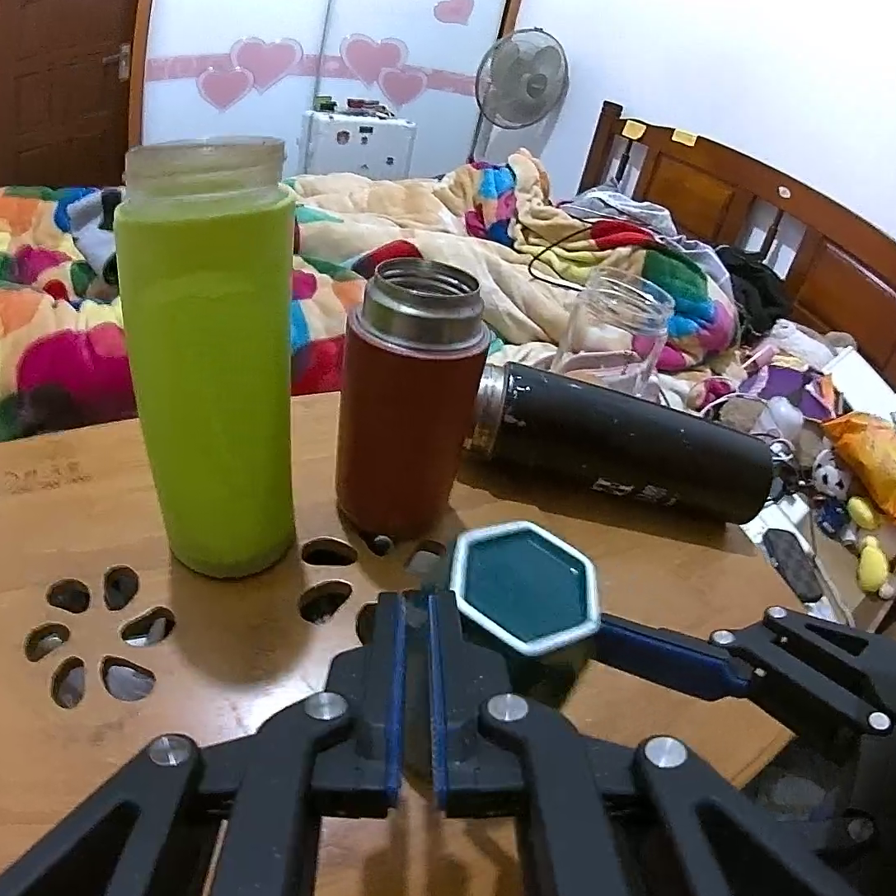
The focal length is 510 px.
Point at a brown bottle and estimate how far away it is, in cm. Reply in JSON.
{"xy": [418, 340], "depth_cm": 18.1}
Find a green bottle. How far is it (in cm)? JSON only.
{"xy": [203, 224], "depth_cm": 11.7}
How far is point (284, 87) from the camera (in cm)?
148.6
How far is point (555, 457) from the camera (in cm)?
27.3
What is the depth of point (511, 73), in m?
1.288
